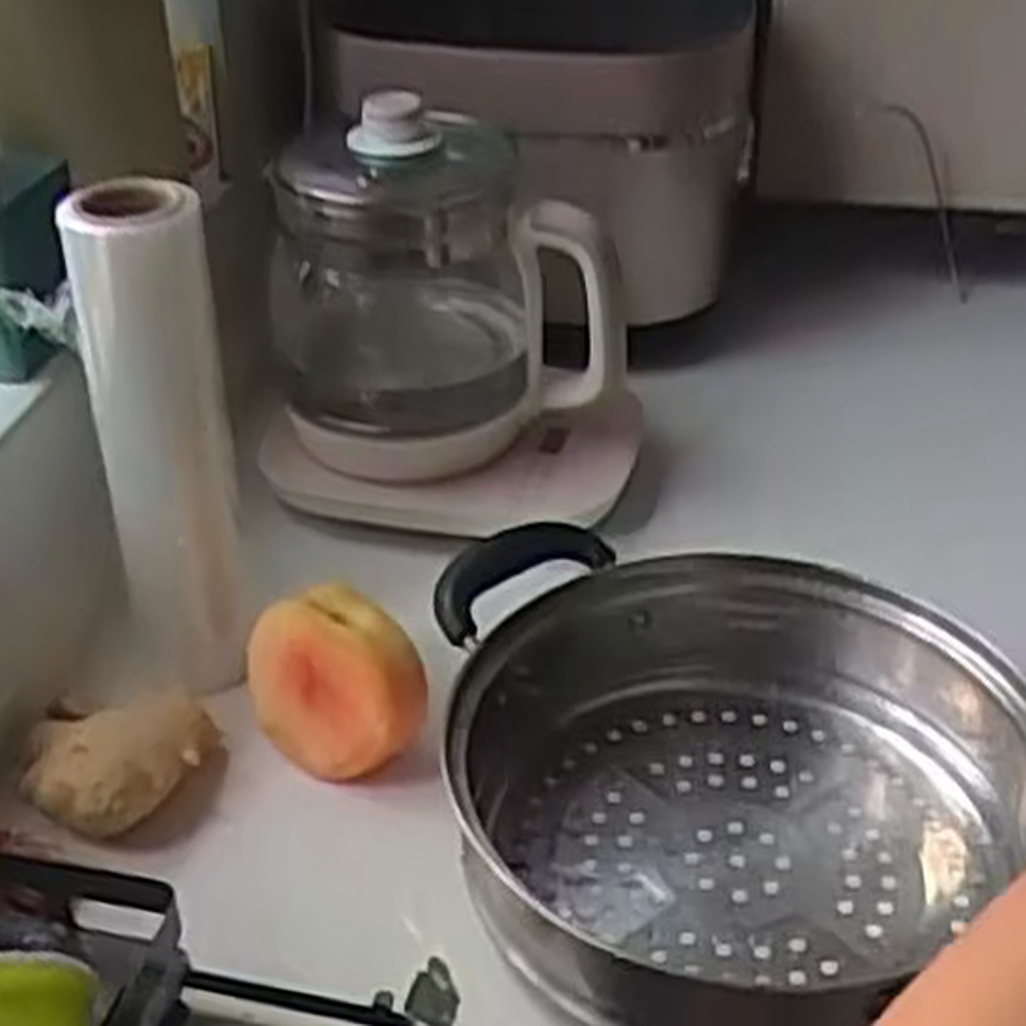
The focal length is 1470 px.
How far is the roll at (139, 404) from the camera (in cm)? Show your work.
Edge pixels: (123, 177), (211, 690)
True size ≈ 24.5 cm
Size in pixels = √((211 - 123)² + (690 - 177)²) = 520 px
Depth = focal length × true size / size in pixels = 1470 × 24.5 / 520 = 69.3 cm
